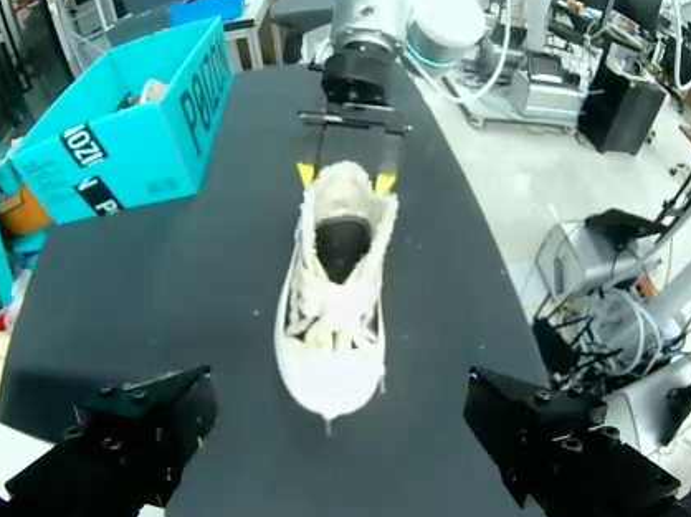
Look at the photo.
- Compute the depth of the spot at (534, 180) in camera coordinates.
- 153.9 centimetres
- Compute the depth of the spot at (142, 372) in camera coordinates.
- 30.9 centimetres
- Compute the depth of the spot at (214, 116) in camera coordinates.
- 53.4 centimetres
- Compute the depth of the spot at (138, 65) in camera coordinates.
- 59.8 centimetres
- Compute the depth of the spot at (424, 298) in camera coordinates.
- 35.3 centimetres
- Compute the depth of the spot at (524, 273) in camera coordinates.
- 112.0 centimetres
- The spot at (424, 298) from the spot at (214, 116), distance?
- 45.6 centimetres
